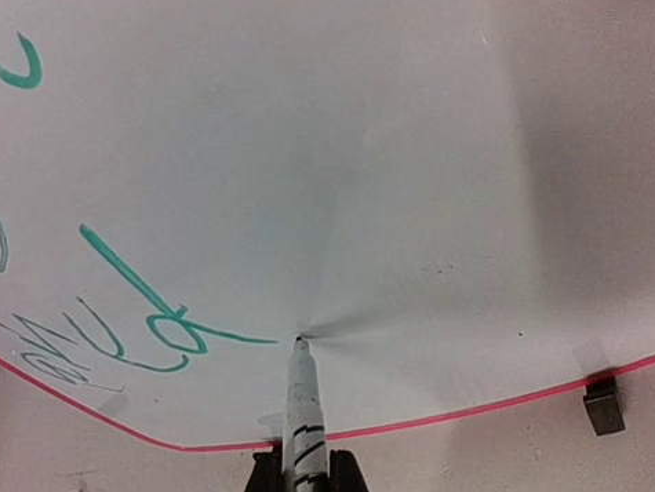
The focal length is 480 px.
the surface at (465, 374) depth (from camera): 16.8 centimetres
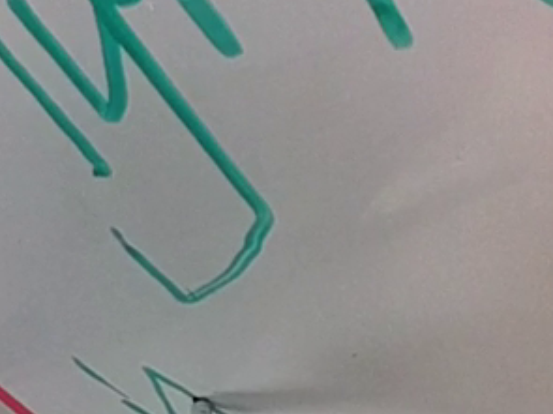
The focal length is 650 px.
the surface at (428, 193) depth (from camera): 9.0 centimetres
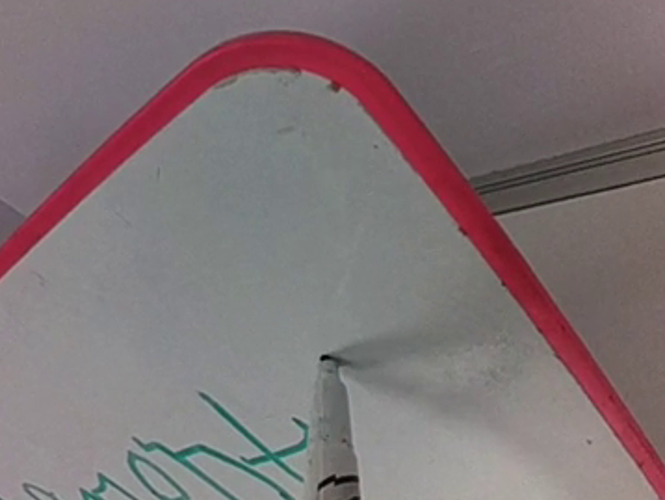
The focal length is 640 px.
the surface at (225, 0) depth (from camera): 43.1 centimetres
